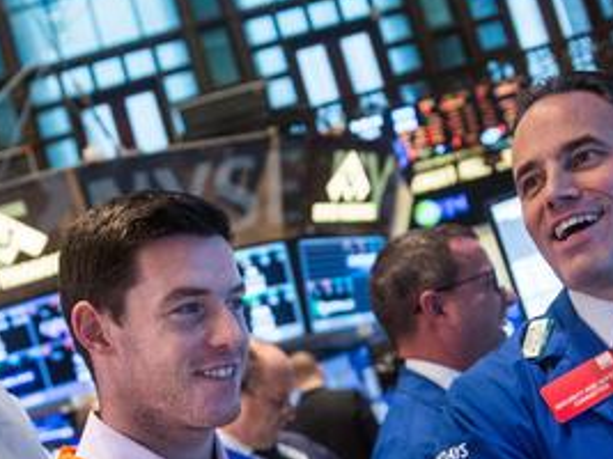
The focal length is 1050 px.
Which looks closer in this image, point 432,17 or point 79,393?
point 79,393

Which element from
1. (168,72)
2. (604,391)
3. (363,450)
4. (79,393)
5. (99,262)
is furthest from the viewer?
(168,72)

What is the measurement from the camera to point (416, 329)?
300 centimetres

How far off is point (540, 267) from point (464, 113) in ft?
34.6

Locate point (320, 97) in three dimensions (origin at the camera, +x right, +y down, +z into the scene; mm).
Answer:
(203, -1896, 15247)

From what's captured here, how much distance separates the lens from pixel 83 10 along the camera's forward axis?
15.6m

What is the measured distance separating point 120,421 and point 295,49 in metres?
13.9

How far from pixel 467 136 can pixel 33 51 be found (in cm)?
660

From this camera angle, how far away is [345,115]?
14.8 m

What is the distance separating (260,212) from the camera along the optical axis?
27.9 ft

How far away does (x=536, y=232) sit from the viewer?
2.01 meters

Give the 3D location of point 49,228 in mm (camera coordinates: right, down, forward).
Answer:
(-1969, -4, 8070)

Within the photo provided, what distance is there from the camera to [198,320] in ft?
6.55

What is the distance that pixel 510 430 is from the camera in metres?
1.73

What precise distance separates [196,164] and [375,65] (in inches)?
295

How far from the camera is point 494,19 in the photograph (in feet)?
51.4

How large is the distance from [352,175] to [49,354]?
2976 mm

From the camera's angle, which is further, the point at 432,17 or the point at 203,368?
the point at 432,17

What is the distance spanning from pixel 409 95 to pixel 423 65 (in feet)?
1.94

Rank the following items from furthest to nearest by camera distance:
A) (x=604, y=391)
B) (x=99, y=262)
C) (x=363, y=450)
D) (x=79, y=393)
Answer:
(x=79, y=393) > (x=363, y=450) > (x=99, y=262) > (x=604, y=391)

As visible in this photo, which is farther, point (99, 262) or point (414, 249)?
point (414, 249)

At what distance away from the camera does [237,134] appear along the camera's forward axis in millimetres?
8678

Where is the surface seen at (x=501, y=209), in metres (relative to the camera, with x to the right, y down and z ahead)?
(0.68, -0.07, 3.66)
